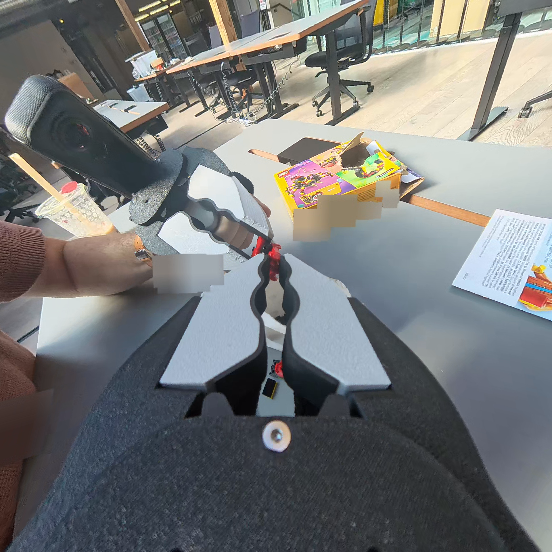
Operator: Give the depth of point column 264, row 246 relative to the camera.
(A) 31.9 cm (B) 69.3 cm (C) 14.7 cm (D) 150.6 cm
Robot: (C)
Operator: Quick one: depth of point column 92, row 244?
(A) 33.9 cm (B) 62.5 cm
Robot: (A)
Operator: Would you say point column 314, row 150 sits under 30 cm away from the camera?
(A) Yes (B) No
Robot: (B)
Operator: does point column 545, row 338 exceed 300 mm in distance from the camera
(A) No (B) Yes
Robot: (A)
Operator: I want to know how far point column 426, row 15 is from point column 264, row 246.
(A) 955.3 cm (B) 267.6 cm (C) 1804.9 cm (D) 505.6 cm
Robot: (D)
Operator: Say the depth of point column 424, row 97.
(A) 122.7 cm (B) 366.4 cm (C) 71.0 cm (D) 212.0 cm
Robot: (D)
